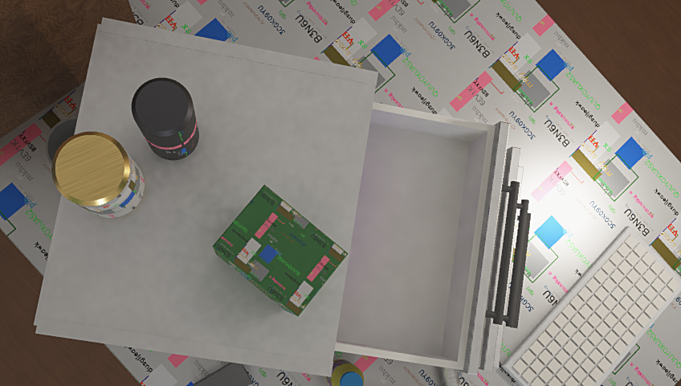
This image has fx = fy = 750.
Say the depth of the box located at <279, 251>. Give it in centimetres. Leave out the unit.

63

Is the can located at <97, 174> less than 42 centimetres from the camera? Write 1 for yes and 0 for no.

0

What depth would a depth sensor at the camera report for the keyboard located at <597, 318>? Give it in centimetres. Leave out the unit.

115

Could you check which is nearer to the camera, the spot at <612, 347> or the spot at <468, 354>?

spot at <468, 354>

